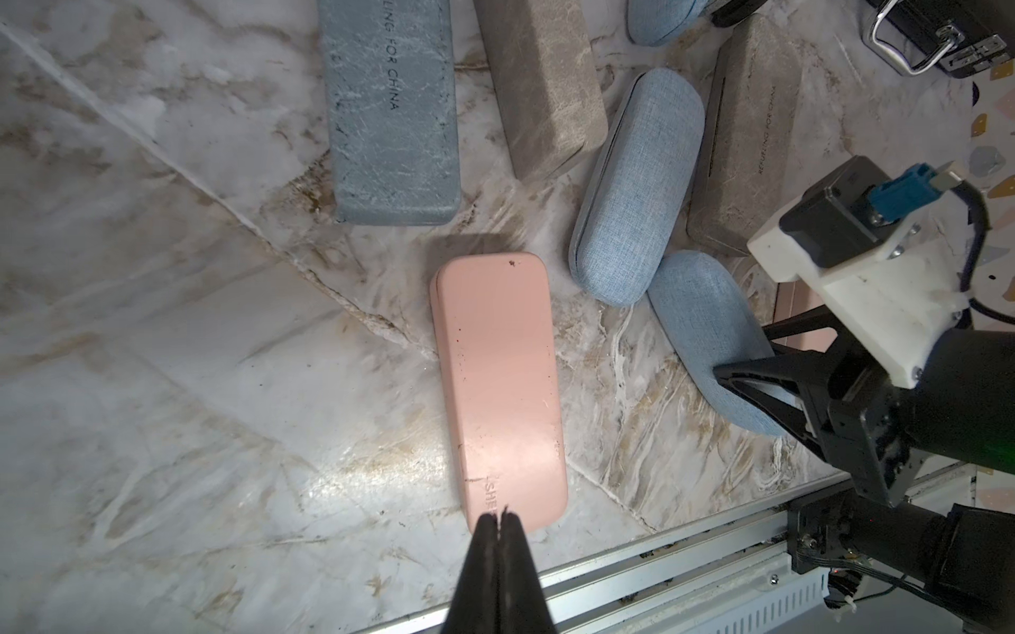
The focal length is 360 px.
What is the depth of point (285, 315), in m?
0.194
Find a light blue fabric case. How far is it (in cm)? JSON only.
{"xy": [636, 190], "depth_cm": 23.1}
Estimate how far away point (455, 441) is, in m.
0.212
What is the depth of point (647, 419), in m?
0.288
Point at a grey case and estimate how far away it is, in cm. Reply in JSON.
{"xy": [386, 40], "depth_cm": 17.5}
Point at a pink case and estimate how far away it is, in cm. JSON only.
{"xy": [488, 291], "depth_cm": 20.3}
